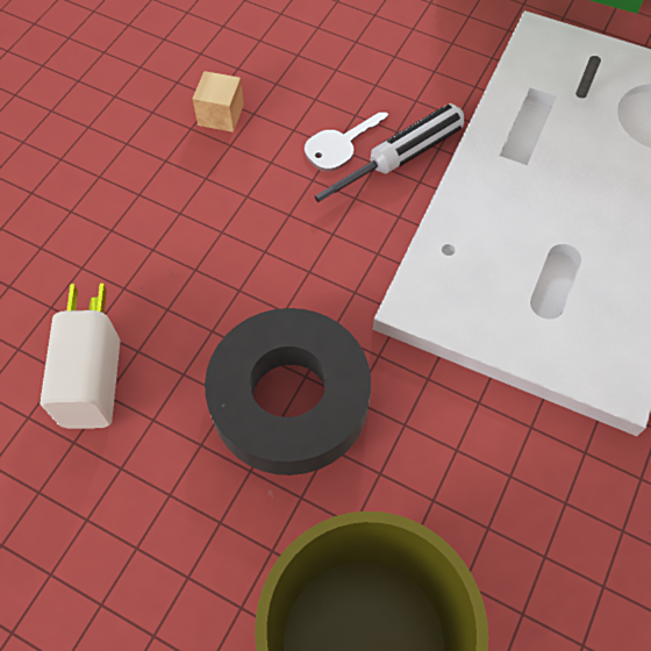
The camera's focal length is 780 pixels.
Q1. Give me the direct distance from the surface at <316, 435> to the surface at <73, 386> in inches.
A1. about 3.9 inches

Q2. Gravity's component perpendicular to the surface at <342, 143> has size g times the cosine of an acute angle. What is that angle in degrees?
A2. about 1 deg

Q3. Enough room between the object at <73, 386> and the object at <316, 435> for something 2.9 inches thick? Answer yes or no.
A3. no

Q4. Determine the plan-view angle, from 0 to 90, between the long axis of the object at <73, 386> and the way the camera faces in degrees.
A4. about 2 deg

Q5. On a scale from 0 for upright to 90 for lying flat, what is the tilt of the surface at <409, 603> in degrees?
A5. about 90 deg

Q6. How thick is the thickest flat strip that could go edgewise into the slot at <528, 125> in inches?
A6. about 0.6 inches

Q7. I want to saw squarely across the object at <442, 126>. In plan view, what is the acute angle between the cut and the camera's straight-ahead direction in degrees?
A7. about 37 deg

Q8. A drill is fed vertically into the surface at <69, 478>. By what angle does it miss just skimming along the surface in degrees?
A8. about 90 deg

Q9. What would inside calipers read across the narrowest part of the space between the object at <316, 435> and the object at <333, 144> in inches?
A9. about 3.6 inches

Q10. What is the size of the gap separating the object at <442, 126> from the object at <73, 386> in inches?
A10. about 4.3 inches

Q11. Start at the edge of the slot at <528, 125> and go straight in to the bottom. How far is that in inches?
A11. about 0.3 inches

